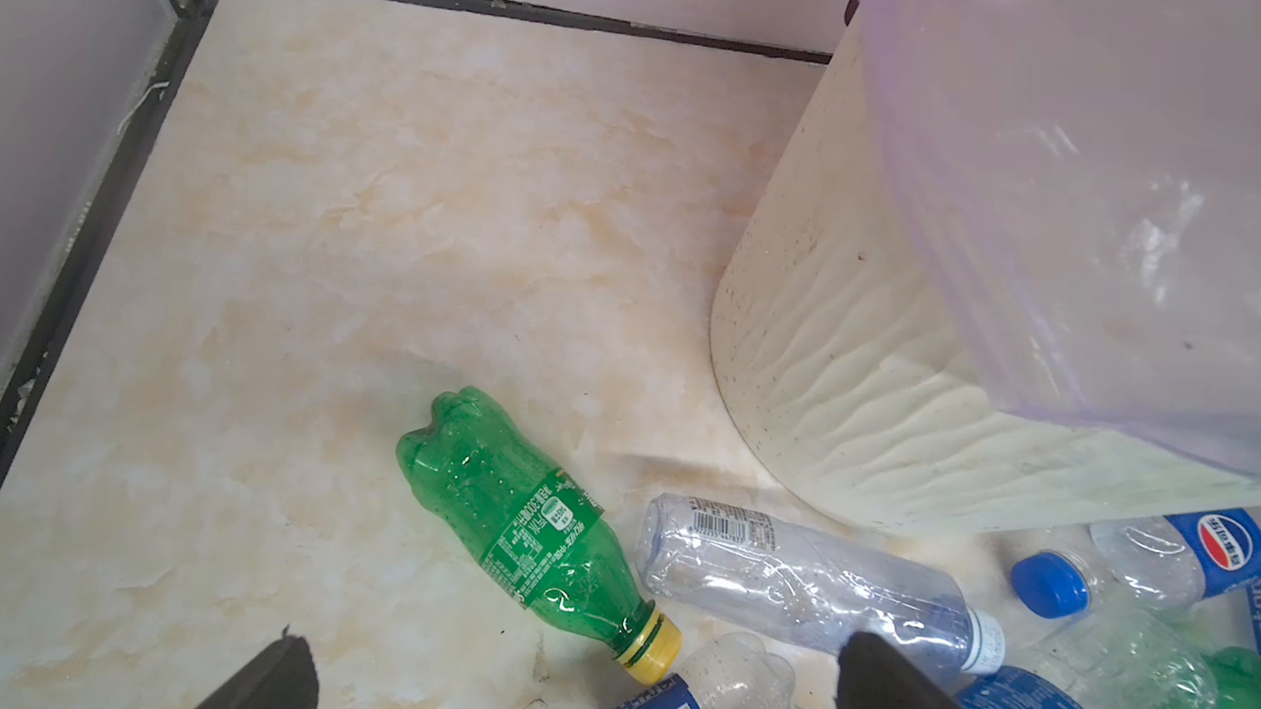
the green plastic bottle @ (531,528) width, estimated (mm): 56
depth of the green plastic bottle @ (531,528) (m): 0.26
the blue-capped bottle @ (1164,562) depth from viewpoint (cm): 29
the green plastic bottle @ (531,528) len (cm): 16
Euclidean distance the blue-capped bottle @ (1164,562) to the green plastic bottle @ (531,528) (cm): 33
